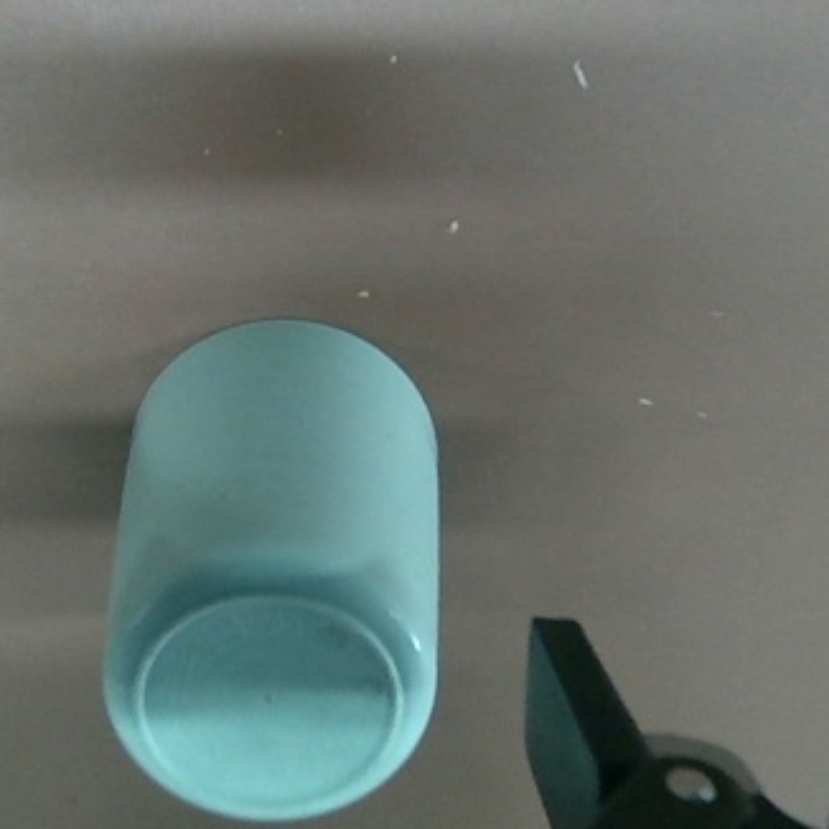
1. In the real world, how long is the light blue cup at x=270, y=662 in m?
around 0.102 meters
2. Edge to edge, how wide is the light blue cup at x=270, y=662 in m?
around 0.058 meters
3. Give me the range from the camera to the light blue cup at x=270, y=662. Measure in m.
around 0.155 meters
